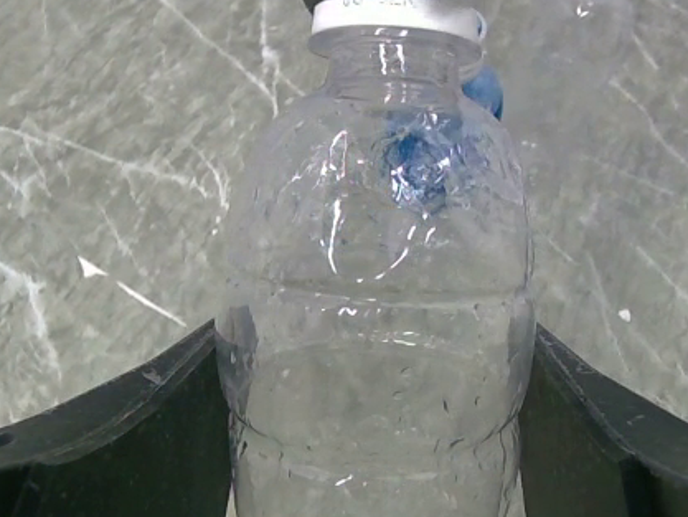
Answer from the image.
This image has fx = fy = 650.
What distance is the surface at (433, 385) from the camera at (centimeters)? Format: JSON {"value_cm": 10.2}
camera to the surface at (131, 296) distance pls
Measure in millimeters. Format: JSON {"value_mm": 470}
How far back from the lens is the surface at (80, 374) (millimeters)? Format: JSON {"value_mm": 447}
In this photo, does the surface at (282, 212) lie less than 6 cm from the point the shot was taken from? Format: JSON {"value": false}
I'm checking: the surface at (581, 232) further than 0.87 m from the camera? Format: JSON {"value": false}
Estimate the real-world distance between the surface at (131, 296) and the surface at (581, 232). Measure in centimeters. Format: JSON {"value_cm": 33.3}
